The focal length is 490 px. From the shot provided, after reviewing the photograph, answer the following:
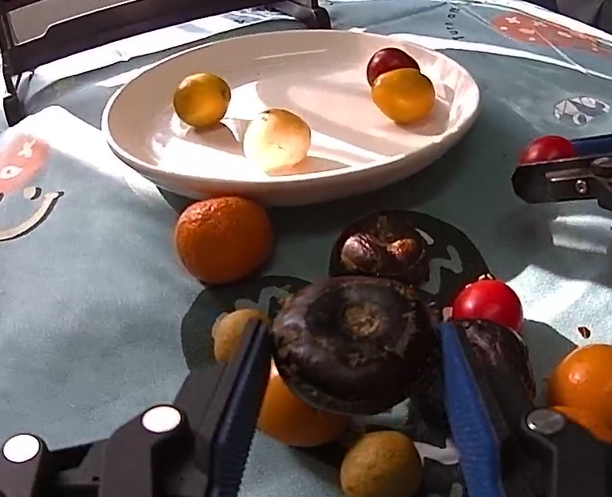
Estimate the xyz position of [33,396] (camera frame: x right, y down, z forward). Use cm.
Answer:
(-12.1, 6.7, 18.4)

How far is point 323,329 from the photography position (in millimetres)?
119

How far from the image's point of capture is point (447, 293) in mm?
219

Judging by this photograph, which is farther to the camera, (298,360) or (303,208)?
(303,208)

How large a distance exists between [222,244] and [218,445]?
141 mm

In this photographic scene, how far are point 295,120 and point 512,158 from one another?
5.61 inches

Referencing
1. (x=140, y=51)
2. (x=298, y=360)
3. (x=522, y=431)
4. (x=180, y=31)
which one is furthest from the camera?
(x=180, y=31)

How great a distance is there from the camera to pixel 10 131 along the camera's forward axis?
1.203 feet

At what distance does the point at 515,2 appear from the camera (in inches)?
20.97

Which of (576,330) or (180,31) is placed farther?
(180,31)

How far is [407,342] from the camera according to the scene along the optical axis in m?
0.11

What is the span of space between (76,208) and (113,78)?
0.632 feet

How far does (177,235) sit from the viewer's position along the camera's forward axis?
0.22m

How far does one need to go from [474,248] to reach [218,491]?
0.649 ft

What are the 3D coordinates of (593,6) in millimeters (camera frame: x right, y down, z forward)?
(655, -549, 868)

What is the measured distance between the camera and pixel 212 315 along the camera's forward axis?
21.8 centimetres

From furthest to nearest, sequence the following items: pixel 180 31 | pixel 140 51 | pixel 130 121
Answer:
pixel 180 31 > pixel 140 51 > pixel 130 121

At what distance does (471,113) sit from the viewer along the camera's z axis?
0.26 m

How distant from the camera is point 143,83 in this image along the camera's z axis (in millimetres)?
347

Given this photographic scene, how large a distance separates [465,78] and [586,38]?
10.32 inches

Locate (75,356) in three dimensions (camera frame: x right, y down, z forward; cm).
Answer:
(-10.6, 5.1, 20.0)

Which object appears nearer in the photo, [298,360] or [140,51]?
[298,360]

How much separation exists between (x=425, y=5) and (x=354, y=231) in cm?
42.3
